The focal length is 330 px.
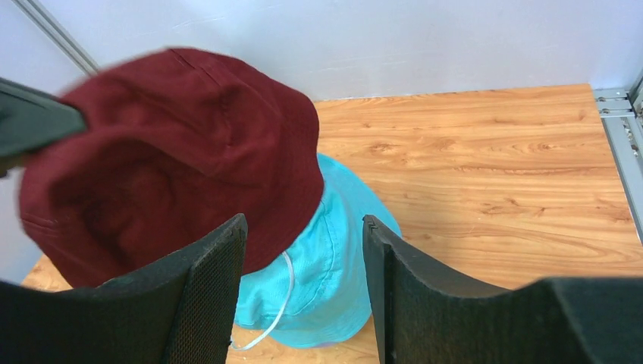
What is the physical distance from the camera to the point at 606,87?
0.581 meters

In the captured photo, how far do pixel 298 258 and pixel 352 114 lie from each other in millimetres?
495

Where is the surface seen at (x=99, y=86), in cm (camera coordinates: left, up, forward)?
(13.0, 5.5, 19.2)

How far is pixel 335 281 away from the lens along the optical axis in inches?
11.19

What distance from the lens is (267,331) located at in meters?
0.273

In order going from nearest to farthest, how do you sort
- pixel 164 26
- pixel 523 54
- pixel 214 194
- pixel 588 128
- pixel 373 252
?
pixel 373 252, pixel 214 194, pixel 588 128, pixel 523 54, pixel 164 26

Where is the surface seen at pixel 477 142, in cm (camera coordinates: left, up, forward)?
(-28.4, 6.8, 57.8)

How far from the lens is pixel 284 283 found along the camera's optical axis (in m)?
0.276

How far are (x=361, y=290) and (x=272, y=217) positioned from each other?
0.465 ft

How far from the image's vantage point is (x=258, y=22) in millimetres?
649

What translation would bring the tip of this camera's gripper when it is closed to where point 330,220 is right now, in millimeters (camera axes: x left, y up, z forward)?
(-17, -17, 152)

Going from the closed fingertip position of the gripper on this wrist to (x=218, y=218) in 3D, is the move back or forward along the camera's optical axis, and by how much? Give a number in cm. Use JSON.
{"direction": "forward", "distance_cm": 7.6}

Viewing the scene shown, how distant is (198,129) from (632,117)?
2.281 feet

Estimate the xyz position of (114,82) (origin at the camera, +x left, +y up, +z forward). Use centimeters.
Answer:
(12.2, 5.9, 19.4)

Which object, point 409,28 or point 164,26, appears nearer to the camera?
point 409,28

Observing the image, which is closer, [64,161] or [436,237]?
[64,161]

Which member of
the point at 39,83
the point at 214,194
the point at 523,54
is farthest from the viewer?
the point at 39,83

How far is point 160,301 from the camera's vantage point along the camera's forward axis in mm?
66

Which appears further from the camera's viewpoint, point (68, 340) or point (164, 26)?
point (164, 26)

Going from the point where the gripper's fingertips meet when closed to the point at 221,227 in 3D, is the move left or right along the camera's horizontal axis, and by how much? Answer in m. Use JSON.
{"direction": "left", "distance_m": 0.031}

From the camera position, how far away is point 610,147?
1.670 feet

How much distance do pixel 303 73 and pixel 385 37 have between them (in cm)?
20.0

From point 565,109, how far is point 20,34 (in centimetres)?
113.6

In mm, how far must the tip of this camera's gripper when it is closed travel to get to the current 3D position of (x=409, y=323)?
81

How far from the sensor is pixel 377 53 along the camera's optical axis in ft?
2.105

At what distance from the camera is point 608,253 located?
41.7 centimetres

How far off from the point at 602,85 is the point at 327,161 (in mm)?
545
